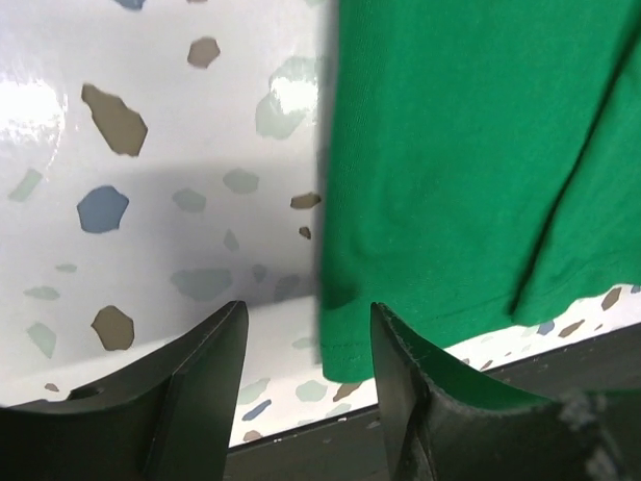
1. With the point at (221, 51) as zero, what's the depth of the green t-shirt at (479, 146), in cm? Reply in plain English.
The extra depth of the green t-shirt at (479, 146) over the point at (221, 51) is 3.9 cm.
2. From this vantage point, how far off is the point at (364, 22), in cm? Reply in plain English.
From the viewpoint of this photo, the point at (364, 22) is 10.7 cm away.
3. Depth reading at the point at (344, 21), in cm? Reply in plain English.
Measured from the camera, the point at (344, 21) is 10.7 cm away.
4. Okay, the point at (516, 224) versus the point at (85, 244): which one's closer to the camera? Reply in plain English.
Checking the point at (516, 224) against the point at (85, 244), the one with less depth is the point at (85, 244).
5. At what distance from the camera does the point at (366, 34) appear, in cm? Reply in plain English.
From the lens, the point at (366, 34) is about 10.9 cm away.
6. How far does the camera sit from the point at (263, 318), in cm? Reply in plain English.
From the lens, the point at (263, 318) is about 15.7 cm away.
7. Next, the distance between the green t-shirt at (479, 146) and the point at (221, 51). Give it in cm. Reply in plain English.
The green t-shirt at (479, 146) and the point at (221, 51) sit about 9.2 cm from each other.
